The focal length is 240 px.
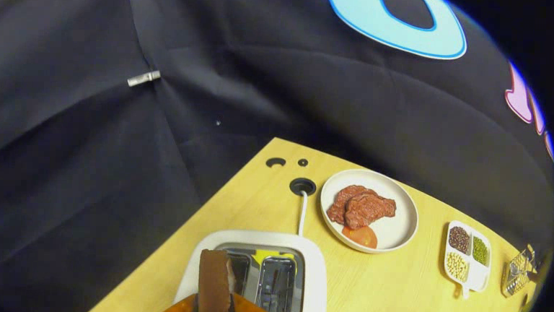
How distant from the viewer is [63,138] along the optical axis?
44.6 cm

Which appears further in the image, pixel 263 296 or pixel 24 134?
pixel 24 134

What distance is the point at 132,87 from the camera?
60.0 cm

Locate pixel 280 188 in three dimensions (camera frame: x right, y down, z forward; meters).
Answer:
(0.008, 0.079, 0.503)

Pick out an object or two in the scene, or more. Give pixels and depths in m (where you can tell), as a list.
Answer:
- white two-slot toaster [284,276]: 0.174 m
- wire basket [518,271]
- small white divided dish [466,263]
- light wooden table [377,291]: 0.301 m
- orange-red slice [362,235]: 0.388 m
- white cord [303,211]

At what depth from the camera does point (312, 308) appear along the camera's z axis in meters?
0.149

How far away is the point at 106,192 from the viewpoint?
1.923ft

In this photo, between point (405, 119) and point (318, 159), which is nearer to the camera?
point (405, 119)

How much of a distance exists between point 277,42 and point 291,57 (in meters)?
0.054

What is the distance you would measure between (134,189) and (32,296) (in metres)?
0.596

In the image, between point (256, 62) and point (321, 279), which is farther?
point (256, 62)

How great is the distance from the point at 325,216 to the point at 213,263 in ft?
1.020

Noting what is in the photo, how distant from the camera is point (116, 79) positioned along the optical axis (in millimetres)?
550

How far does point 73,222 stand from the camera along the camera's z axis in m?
0.492

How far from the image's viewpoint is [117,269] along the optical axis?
612 mm

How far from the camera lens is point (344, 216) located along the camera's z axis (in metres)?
0.410

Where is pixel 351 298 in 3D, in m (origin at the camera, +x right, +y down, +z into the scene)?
(0.133, 0.236, 0.291)

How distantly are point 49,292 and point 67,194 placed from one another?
42.1cm
